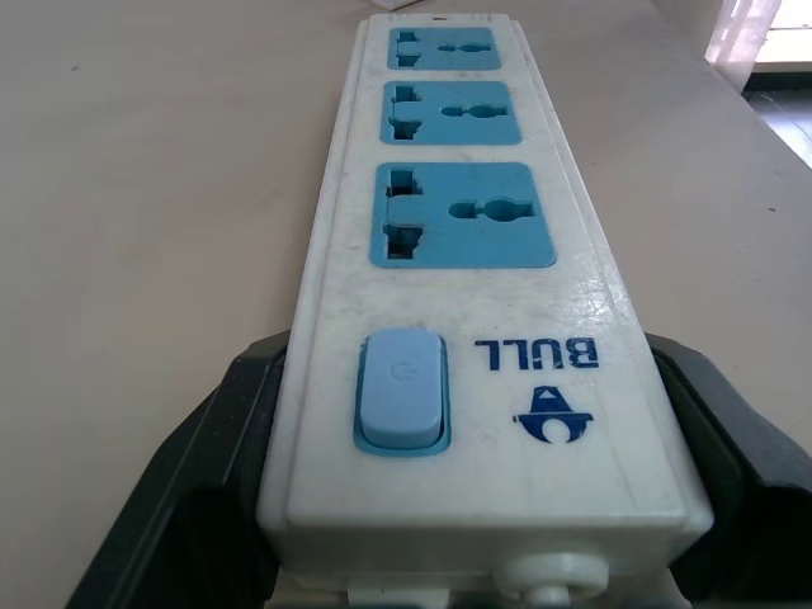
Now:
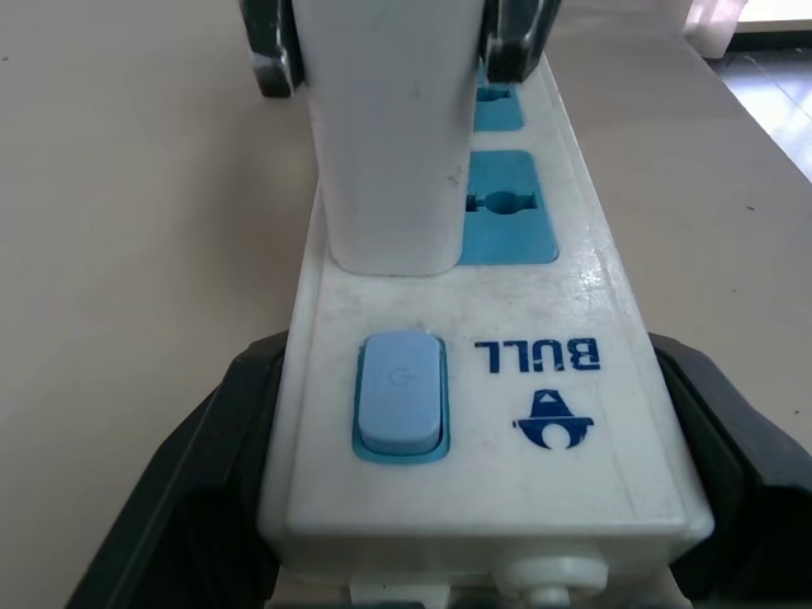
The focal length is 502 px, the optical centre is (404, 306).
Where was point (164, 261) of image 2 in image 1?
[176, 273]
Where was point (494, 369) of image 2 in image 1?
[494, 367]
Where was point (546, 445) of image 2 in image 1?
[546, 440]
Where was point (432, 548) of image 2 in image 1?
[430, 545]
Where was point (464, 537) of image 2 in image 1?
[463, 532]
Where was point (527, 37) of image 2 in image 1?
moved
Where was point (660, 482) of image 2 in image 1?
[662, 481]
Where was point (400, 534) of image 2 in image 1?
[397, 528]
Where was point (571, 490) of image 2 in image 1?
[571, 487]
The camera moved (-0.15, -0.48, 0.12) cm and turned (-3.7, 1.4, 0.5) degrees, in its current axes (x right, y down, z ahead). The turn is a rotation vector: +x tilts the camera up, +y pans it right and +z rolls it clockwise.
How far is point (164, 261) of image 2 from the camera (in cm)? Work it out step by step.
In image 1: (176, 273)
Lens distortion: small
Without the rotation = (176, 273) rotated by (3.7, -1.4, -0.5) degrees = (159, 242)
Disparity in y = 242 - 261 = -19 px
Pixels from centre = 242 - 306 = -64 px
Depth = (focal length * move down - pixels from centre * move ahead) / disparity = (502 * (-0.48) - (-64) * 0.12) / (-19) = (-240.96 - (-7.68)) / (-19) = -233.28 / (-19) = 12.3 cm
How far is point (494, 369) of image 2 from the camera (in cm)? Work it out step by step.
In image 1: (494, 367)
Lens distortion: small
Without the rotation = (494, 367) rotated by (3.7, -1.4, -0.5) degrees = (481, 333)
Disparity in y = 333 - 369 = -36 px
Pixels from centre = 333 - 306 = 27 px
Depth = (focal length * move down - pixels from centre * move ahead) / disparity = (502 * (-0.48) - 27 * 0.12) / (-36) = (-240.96 - 3.24) / (-36) = -244.2 / (-36) = 6.8 cm
